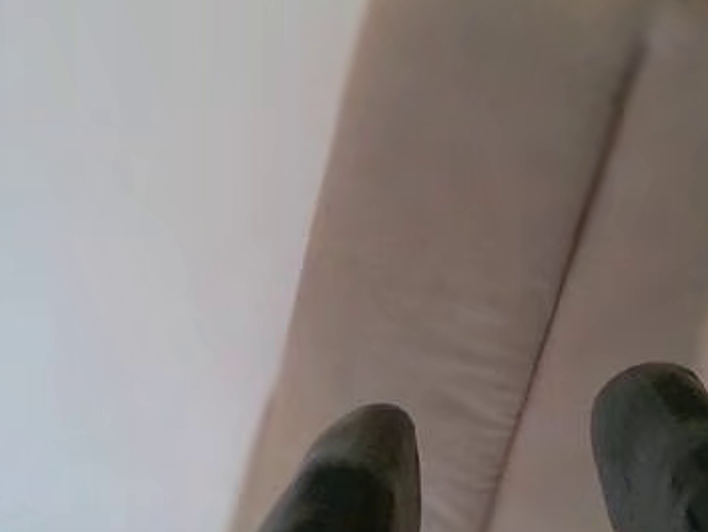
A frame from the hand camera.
The surface at (692, 500) sits 6.6 centimetres from the camera.
Of the surface at (574, 249) and the surface at (99, 326), the one nearer the lens is the surface at (574, 249).
The image puts the surface at (17, 408) at a depth of 87.4 centimetres.
The z-distance from the camera to the surface at (233, 205) is 83.2 centimetres.
